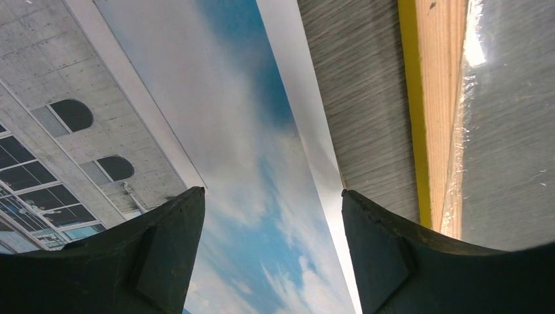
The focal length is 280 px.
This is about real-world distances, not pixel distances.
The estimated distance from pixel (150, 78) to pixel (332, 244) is 15.0 centimetres.
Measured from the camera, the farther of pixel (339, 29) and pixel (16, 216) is pixel (16, 216).
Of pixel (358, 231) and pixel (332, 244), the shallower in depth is pixel (358, 231).
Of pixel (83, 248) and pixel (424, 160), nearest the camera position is pixel (83, 248).
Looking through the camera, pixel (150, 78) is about 12.8 centimetres away.
